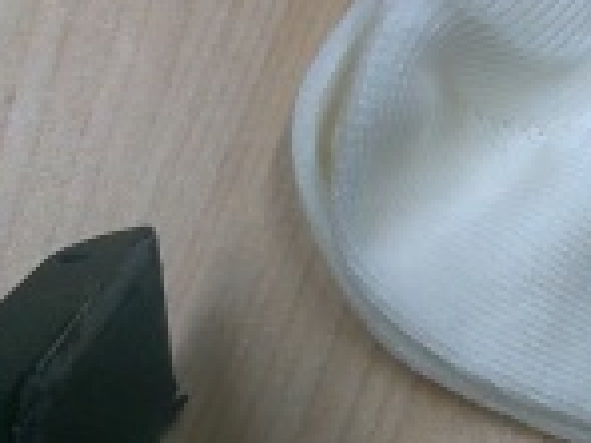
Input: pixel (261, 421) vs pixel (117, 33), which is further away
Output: Pixel (117, 33)
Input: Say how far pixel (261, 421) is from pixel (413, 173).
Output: Around 3.5 centimeters
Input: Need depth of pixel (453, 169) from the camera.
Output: Around 9.3 centimeters
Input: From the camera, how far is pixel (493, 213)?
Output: Around 9.2 centimeters
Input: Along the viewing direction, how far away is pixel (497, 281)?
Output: Around 9.1 centimeters
